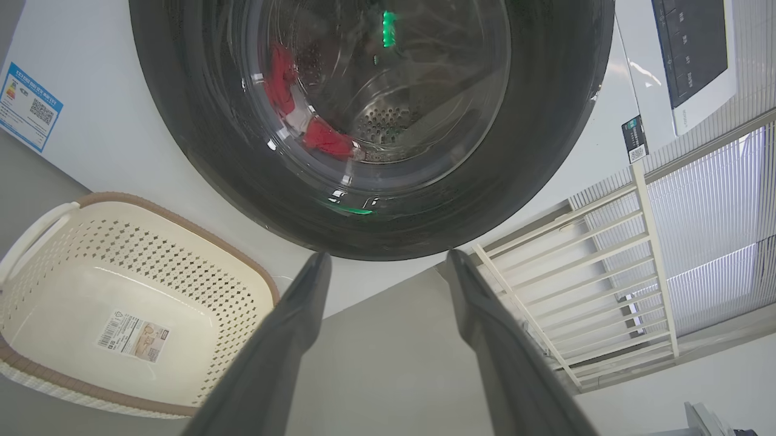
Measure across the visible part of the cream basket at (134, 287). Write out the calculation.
Actual span ~ 23.9 cm
Edges: (77, 402), (172, 213)
Span in pixels = sqrt((172 - 77)**2 + (402 - 213)**2) = 212 px
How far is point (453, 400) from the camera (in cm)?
111.9
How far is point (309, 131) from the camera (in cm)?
43.9
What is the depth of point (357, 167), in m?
0.46
